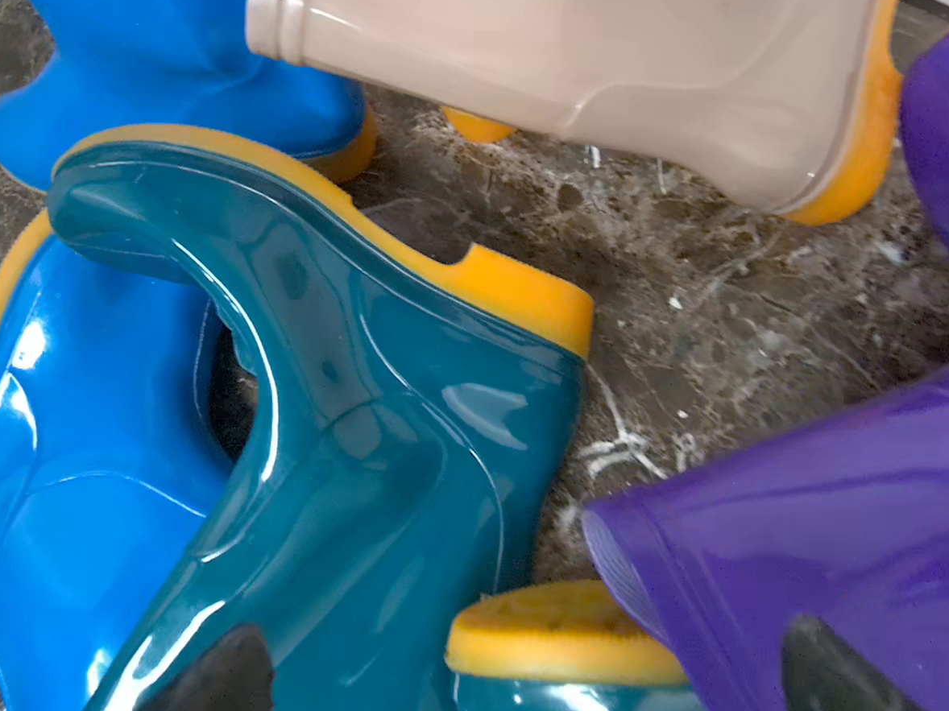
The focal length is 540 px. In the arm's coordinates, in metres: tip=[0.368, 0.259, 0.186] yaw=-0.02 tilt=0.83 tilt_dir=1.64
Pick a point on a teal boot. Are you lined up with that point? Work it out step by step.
Teal boot: at (415, 362)
Where the gripper would land, going straight down: (552, 606)
Gap right in the picture ≈ -0.059 m
Gap up in the picture ≈ 0.090 m
Picture right, in the arm's axes = (cos(yaw), sin(yaw)) = (cos(-0.02), sin(-0.02)) = (1.000, -0.020)
Picture up, in the arm's axes = (-sin(yaw), cos(yaw)) = (0.020, 1.000)
Move = gap right · picture right + gap up · picture up = -0.059 · (1.000, -0.020) + 0.090 · (0.020, 1.000) = (-0.057, 0.091) m
Goal = tip + move = (0.368, 0.259) + (-0.057, 0.091) = (0.311, 0.350) m
Distance to move = √((-0.057)² + 0.091²) = 0.107 m
Lined up (within 0.02 m)? 0.107 ≥ 0.02, so no
